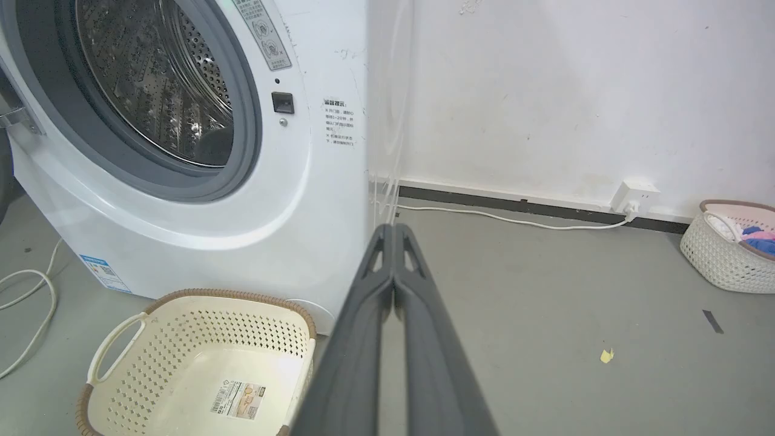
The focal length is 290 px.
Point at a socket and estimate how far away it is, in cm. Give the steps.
Position in the image: (639, 192)
Opposite edges: (614, 195), (657, 200)
Span in pixels = √((657 − 614)² + (200 − 195)²) = 43 px
True span ≈ 11.6 cm
Depth = focal length × true span ÷ span in pixels = 290 × 11.6 ÷ 43 = 78.2 cm
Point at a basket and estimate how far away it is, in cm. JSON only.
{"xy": [208, 374], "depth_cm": 53.6}
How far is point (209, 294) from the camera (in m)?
0.510
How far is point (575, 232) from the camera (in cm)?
88.4
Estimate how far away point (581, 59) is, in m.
0.677
